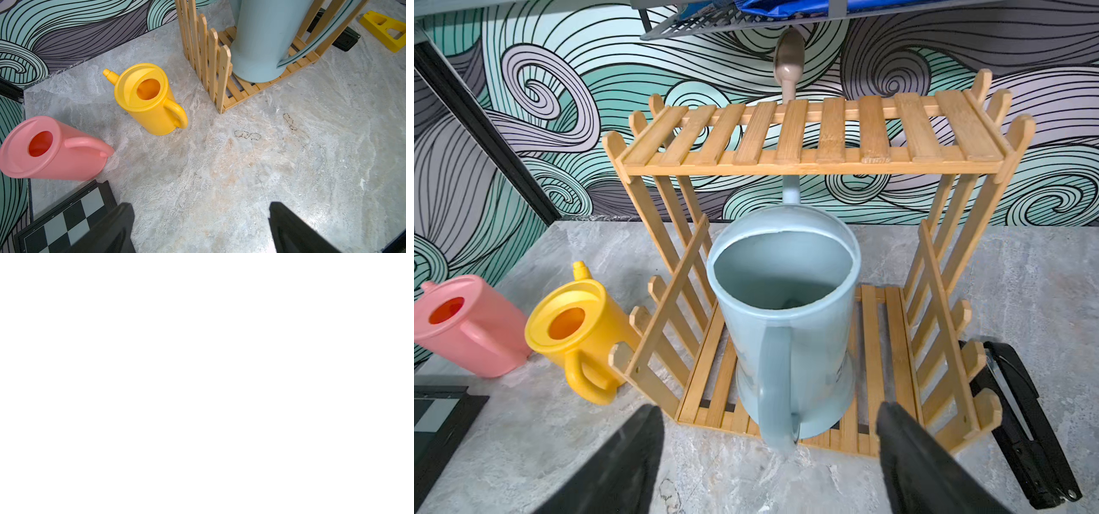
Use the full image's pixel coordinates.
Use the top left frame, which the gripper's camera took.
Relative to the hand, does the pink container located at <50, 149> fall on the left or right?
Left.
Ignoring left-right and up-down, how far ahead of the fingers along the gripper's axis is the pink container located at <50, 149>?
11.8 cm.
